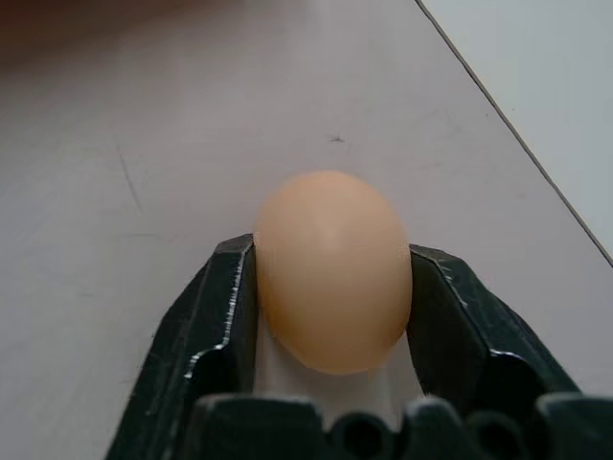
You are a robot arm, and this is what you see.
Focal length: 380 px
nearer of the loose egg at 331,268 and the spot at 77,216:
the loose egg at 331,268
the spot at 176,245 depth estimate:
4 inches
Euclidean the spot at 77,216–the loose egg at 331,268:
3 inches
